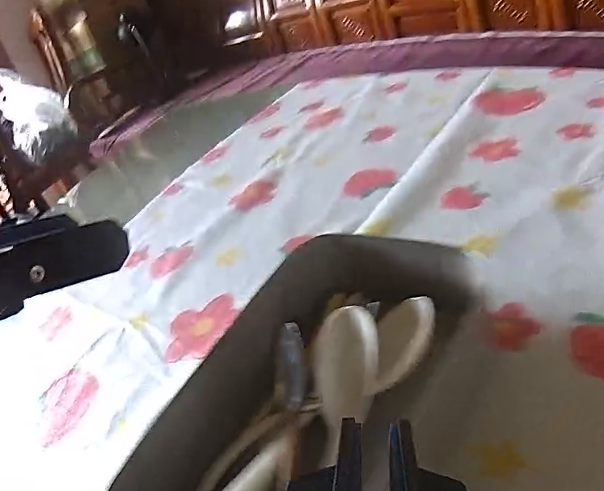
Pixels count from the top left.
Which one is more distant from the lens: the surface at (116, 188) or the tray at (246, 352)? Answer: The surface at (116, 188).
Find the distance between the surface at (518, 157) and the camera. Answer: ~39.6 cm.
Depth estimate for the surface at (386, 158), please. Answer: ~47.0 cm.
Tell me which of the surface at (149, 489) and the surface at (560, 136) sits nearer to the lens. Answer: The surface at (149, 489).
